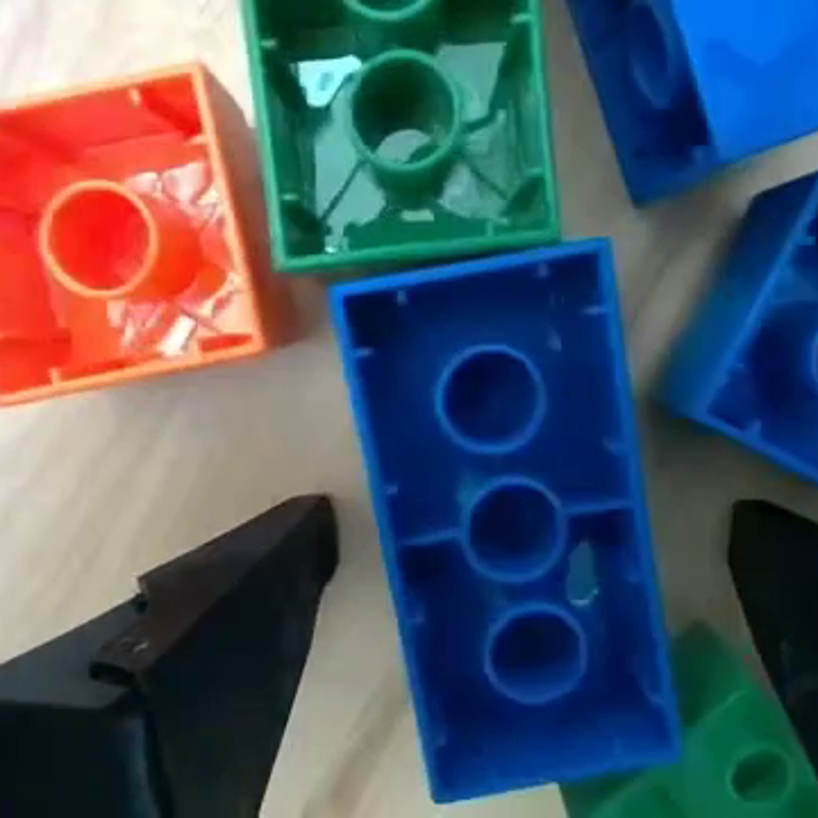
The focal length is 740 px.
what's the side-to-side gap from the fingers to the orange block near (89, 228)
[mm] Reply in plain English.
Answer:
Measured left/right from the fingertips, the orange block near (89, 228) sits 53 millimetres left.
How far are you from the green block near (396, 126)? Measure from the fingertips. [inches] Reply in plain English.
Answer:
From the fingertips, the distance to the green block near (396, 126) comes to 2.4 inches.
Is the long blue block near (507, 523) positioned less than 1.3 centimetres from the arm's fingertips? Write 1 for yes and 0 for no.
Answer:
0
